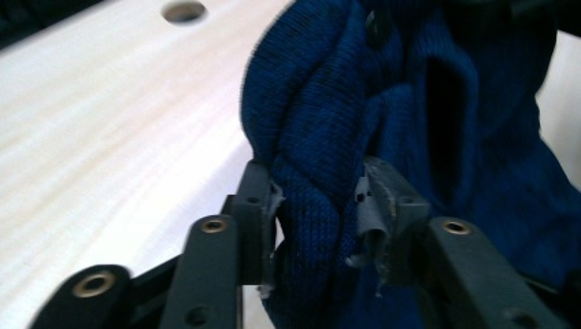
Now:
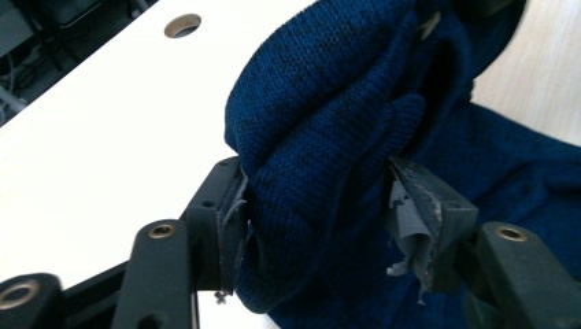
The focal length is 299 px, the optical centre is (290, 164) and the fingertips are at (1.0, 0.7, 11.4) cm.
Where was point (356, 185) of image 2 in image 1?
[422, 259]
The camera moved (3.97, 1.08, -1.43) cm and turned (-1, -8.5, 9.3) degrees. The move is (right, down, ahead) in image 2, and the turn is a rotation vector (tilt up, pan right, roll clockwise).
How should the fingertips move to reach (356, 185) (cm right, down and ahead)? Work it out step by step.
Match in image 1: (422, 259)
Lens distortion: small
Corrected for the turn = (422, 259) rotated by (1, 8.5, -9.3) degrees = (493, 233)
Shift in x = 493 - 356 = 137 px
Pixels from centre = 493 - 290 = 203 px
Depth = (focal length · move right - pixels from centre · move ahead) / shift = (299 · 3.97 - 203 · (-1.43)) / 137 = (1187.03 - (-290.29)) / 137 = 1477.32 / 137 = 10.8 cm
Right of the camera = (x - centre x) · depth / focal length = (356 - 290) · 10.8 / 299 = 2.4 cm
Down from the camera = (y - centre y) · depth / focal length = (185 - 164) · 10.8 / 299 = 0.8 cm
Offset = (right, down, depth) - fingertips = (2.4, 0.8, 10.8) - (1.0, 0.7, 11.4) = (1.4, 0.1, -0.6) cm
Is that point where the fingertips would close? yes
